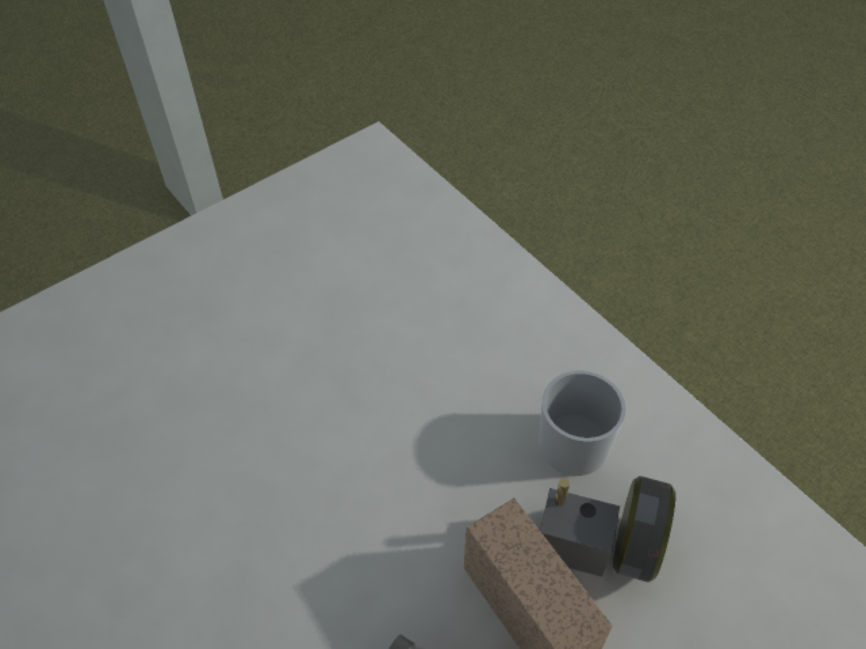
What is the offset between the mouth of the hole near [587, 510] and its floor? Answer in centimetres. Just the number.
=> 1.0
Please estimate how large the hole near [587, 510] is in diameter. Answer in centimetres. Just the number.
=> 1.4
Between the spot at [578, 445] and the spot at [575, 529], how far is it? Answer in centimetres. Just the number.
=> 7.7
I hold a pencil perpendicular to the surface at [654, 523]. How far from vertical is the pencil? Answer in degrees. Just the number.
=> 19
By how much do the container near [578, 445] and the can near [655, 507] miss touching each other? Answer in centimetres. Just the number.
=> 3.9
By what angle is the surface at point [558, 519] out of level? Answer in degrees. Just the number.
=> 0
